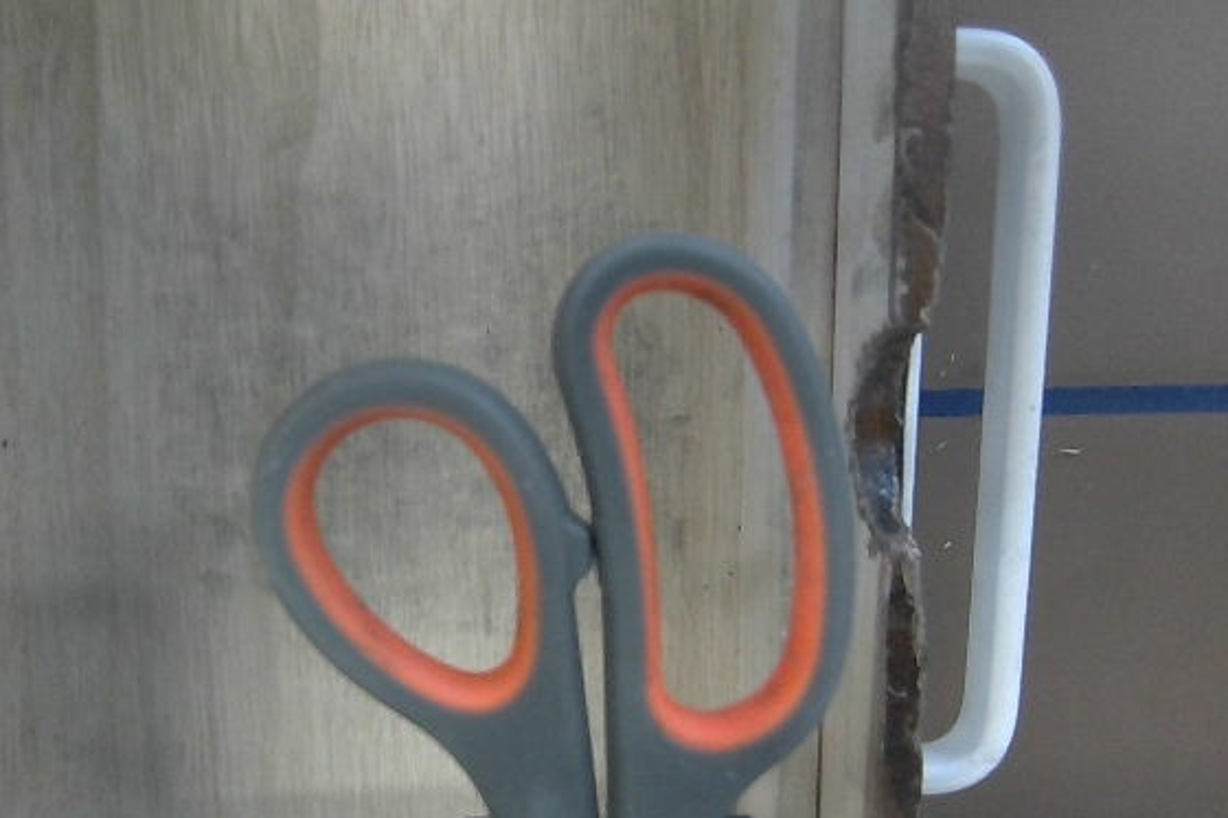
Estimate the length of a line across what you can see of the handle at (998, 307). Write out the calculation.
True size ≈ 16.1 cm
Edge pixels: (976, 782), (1011, 37)
Size in the image = √((1011 − 976)² + (782 − 37)²) = 746 px
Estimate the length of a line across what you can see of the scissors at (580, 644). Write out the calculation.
True size ≈ 6.7 cm
Edge pixels: (437, 740), (845, 469)
Size in the image = √((845 − 437)² + (740 − 469)²) = 490 px
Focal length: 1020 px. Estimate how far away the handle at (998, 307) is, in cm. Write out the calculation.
Distance from the camera = focal length × true size / size in the image = 1020 × 16.1 / 746 = 22.0 cm
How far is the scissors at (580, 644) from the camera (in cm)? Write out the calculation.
Distance from the camera = focal length × true size / size in the image = 1020 × 6.7 / 490 = 13.9 cm
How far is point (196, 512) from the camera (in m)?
0.252
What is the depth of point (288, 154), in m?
0.240
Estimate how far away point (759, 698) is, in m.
0.144
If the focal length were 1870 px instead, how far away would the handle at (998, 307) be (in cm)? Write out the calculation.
Distance from the camera = focal length × true size / size in the image = 1870 × 16.1 / 746 = 40.4 cm
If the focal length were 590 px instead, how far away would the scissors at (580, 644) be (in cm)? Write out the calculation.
Distance from the camera = focal length × true size / size in the image = 590 × 6.7 / 490 = 8.1 cm
